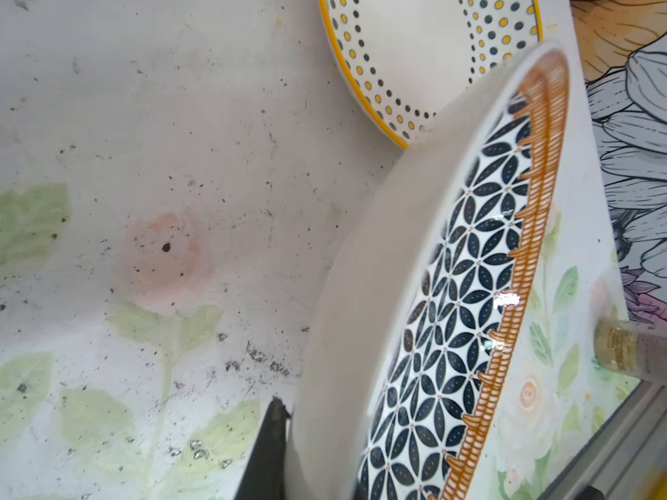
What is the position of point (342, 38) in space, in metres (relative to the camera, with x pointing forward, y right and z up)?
(0.208, 0.005, 0.130)

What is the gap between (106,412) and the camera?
0.479ft

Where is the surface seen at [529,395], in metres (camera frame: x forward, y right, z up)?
(0.315, 0.171, -0.120)

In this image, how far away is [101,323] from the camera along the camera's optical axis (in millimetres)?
144

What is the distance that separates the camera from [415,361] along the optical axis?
0.583 feet

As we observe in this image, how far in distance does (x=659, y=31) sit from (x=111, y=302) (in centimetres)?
56.1

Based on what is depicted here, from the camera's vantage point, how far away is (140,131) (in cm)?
15.2

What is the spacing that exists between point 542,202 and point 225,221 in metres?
0.17

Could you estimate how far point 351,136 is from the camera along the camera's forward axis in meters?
0.22

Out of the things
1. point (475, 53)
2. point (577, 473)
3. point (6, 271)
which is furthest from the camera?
point (577, 473)

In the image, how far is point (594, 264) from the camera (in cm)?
37.8

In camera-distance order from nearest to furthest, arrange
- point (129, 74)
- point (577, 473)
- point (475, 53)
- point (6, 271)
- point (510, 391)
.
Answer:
point (6, 271) < point (129, 74) < point (475, 53) < point (510, 391) < point (577, 473)

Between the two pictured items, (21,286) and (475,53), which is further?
(475,53)

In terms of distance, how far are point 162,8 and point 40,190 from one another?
0.11 m

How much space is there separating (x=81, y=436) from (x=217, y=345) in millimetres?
68

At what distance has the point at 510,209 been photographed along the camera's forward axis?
0.587 feet

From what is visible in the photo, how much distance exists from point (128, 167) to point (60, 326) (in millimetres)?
75

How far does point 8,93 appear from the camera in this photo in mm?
125

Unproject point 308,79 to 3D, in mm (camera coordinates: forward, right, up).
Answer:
(202, -17, 102)

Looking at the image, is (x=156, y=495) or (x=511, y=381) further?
(x=511, y=381)

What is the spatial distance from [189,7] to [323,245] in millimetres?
147

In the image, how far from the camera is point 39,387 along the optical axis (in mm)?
133

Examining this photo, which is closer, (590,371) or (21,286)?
(21,286)
